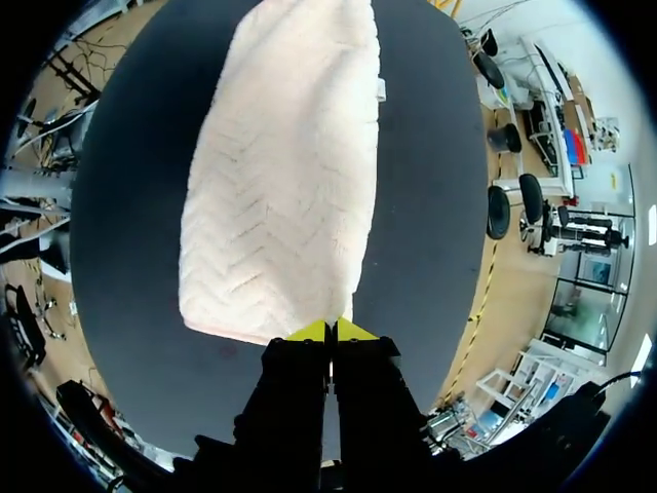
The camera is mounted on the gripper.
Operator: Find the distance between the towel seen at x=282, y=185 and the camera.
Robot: 6.7 in.
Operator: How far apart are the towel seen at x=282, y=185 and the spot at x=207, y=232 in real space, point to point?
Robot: 3.1 in.
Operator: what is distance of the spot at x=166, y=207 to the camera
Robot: 7.0 in.
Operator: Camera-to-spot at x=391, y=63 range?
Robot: 9.3 in.
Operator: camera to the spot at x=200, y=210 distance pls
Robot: 6.5 in.
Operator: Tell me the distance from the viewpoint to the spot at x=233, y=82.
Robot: 6.2 in.
